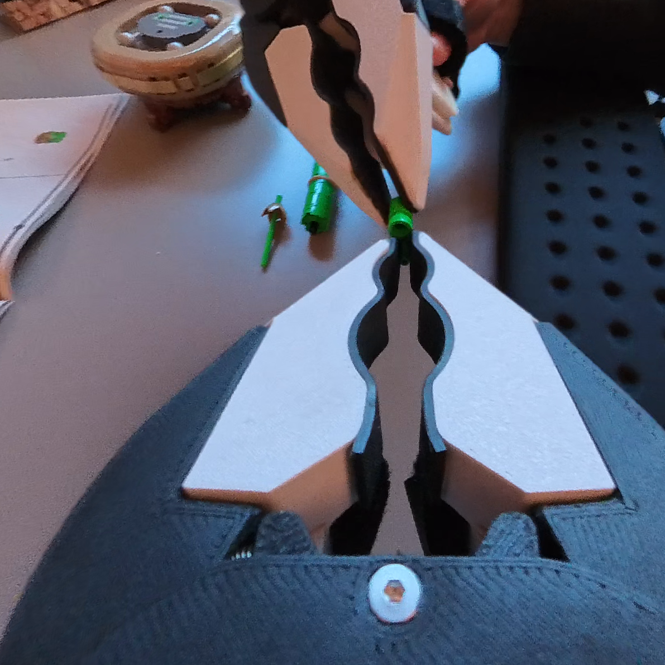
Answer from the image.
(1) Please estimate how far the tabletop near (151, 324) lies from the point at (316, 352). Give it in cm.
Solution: about 17.9 centimeters
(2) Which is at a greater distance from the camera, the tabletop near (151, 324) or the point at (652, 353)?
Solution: the tabletop near (151, 324)
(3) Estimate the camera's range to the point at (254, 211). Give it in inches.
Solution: about 11.0 inches
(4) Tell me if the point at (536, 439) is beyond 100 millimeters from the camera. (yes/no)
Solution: no
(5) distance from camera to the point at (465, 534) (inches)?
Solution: about 6.9 inches
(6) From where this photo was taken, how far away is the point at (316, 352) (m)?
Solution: about 0.092 meters
